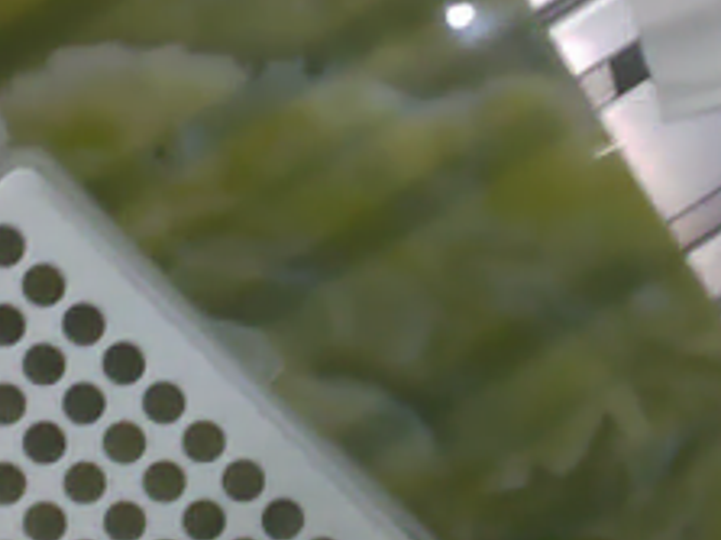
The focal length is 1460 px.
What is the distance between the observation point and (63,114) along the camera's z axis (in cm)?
32.7

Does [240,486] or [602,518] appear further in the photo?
[602,518]

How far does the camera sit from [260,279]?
333 mm

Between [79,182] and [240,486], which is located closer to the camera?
[240,486]

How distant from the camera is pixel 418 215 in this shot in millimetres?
338

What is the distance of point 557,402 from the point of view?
0.343 m

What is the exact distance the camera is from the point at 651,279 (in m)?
0.346

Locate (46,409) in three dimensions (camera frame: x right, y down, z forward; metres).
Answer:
(-0.059, 0.026, 0.272)

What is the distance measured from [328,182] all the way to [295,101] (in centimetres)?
2.0

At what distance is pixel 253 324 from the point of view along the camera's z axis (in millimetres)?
333

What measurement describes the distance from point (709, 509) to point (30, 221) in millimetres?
175

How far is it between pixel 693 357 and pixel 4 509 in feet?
0.544

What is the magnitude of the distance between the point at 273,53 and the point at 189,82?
20 mm

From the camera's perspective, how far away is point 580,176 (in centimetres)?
34.4

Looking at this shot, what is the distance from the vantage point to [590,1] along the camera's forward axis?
13.60 inches

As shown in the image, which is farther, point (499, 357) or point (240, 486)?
point (499, 357)

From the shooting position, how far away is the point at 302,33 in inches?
13.16

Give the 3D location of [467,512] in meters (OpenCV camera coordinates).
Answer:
(0.025, 0.056, 0.340)

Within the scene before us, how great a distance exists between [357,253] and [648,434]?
80mm

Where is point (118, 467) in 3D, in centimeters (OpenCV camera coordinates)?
(-4.6, 3.7, 27.4)

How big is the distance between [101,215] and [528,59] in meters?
0.105
